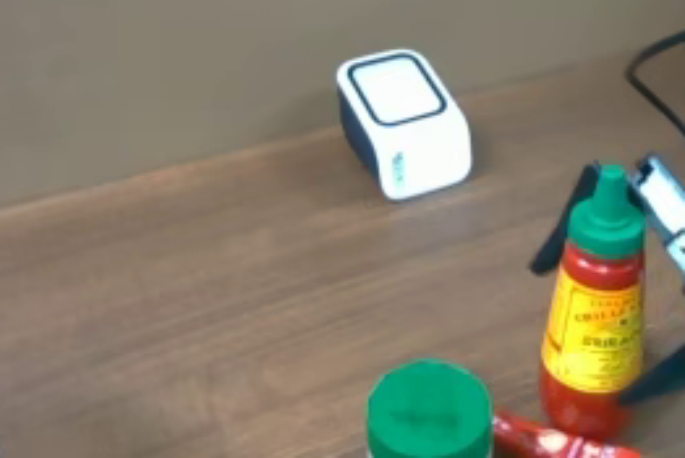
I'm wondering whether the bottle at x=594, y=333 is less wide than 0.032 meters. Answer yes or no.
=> no
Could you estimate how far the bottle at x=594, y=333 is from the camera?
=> 47.7 centimeters, roughly.
